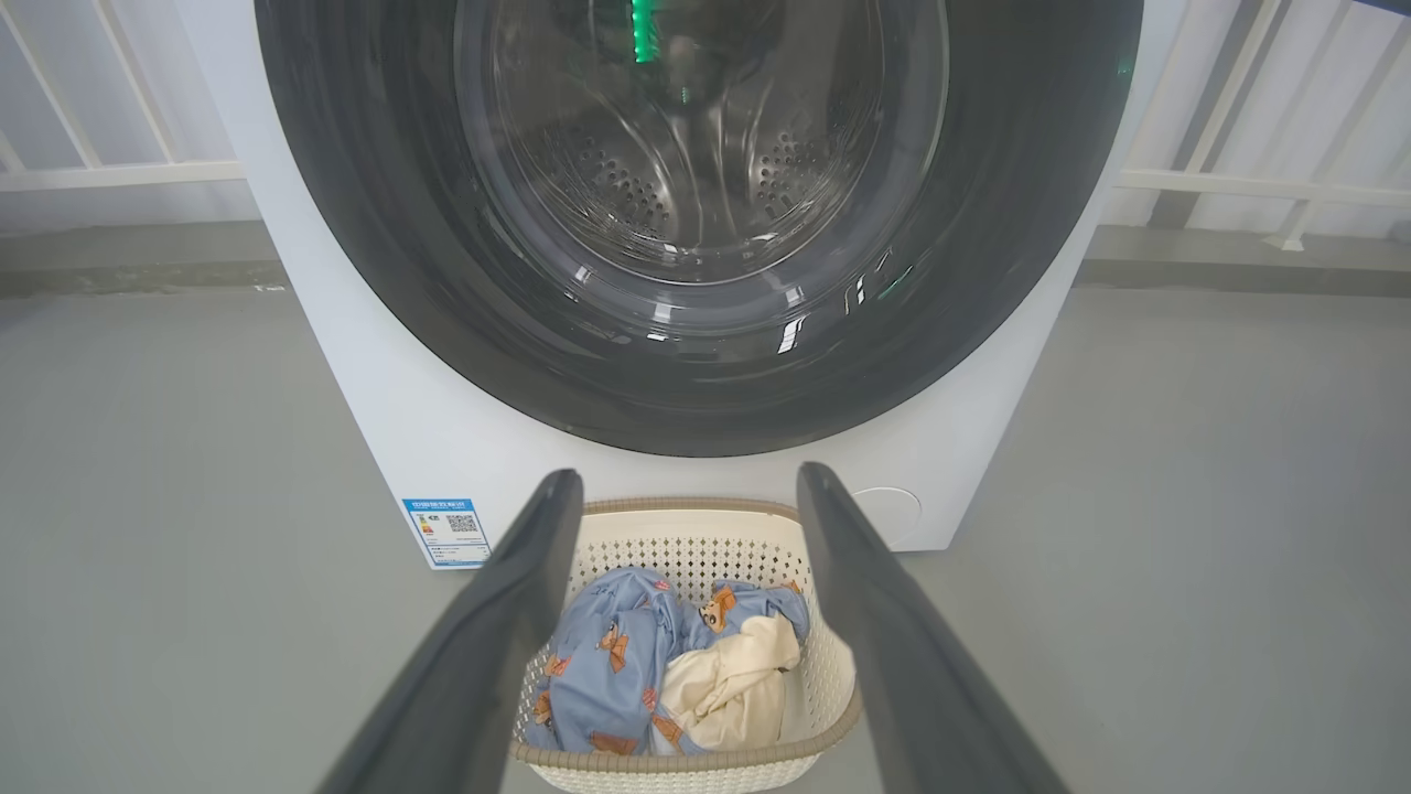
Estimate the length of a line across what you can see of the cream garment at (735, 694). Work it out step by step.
Actual span ≈ 11.4 cm
Edges: (678, 725), (798, 661)
Span in the image = √((798 − 678)² + (725 − 661)²) = 136 px
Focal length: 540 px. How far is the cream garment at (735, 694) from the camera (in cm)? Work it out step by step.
Distance from the camera = focal length × actual span / span in the image = 540 × 11.4 / 136 = 45.3 cm
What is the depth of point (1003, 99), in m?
0.301
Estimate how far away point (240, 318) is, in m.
1.054
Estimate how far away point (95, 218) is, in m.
1.163
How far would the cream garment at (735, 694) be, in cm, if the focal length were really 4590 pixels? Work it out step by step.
Distance from the camera = focal length × actual span / span in the image = 4590 × 11.4 / 136 = 384.8 cm
